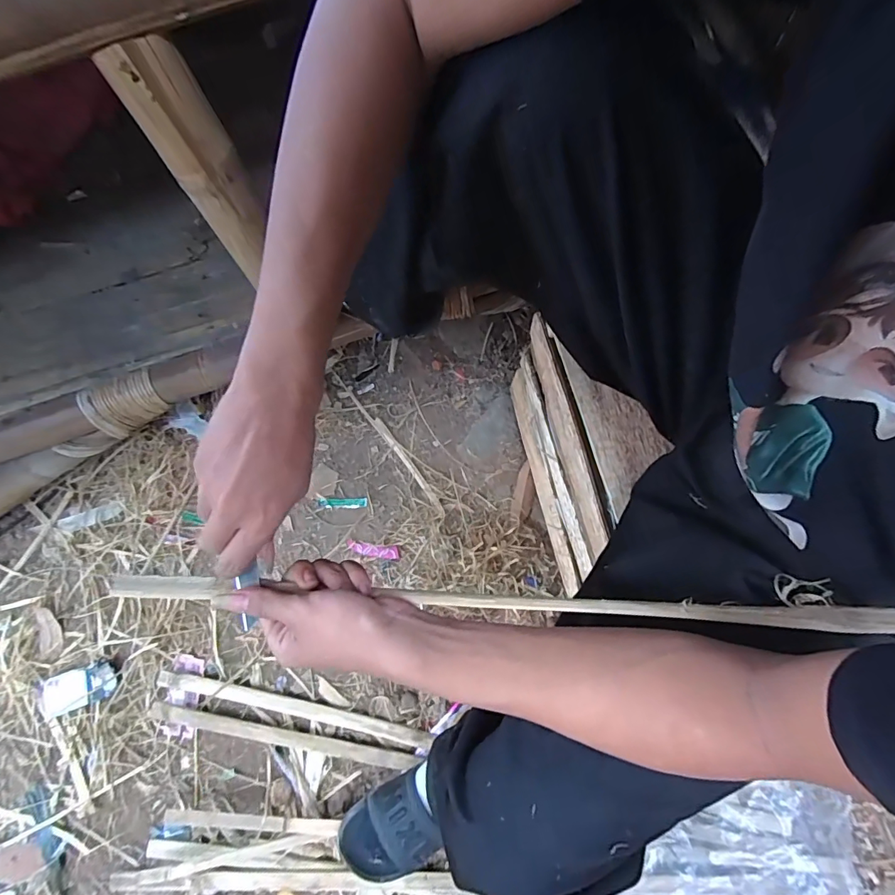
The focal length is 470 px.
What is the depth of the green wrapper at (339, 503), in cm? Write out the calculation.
Endpoints: (317, 502), (368, 502)
Real size ~ 9.4 cm
Size in the image = 368 - 317 = 51 px
Distance from the camera = focal length * real size / size in the image = 470 * 9.4 / 51 = 86.6 cm
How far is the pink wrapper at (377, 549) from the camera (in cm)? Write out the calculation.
Endpoints: (349, 547), (400, 553)
Real size ~ 9.3 cm
Size in the image = sqrt((400 - 349)**2 + (553 - 547)**2) = 51 px
Distance from the camera = focal length * real size / size in the image = 470 * 9.3 / 51 = 85.7 cm
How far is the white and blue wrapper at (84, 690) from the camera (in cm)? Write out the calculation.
Endpoints: (38, 703), (119, 674)
Real size ~ 14.4 cm
Size in the image = sqrt((119 - 38)**2 + (703 - 674)**2) = 86 px
Distance from the camera = focal length * real size / size in the image = 470 * 14.4 / 86 = 78.7 cm
